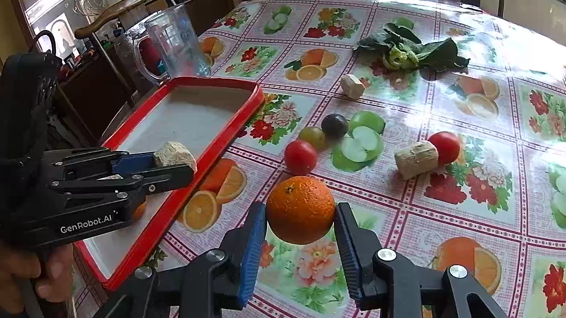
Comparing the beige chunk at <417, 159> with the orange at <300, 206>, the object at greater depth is the beige chunk.
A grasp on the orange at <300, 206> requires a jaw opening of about 33 millimeters.
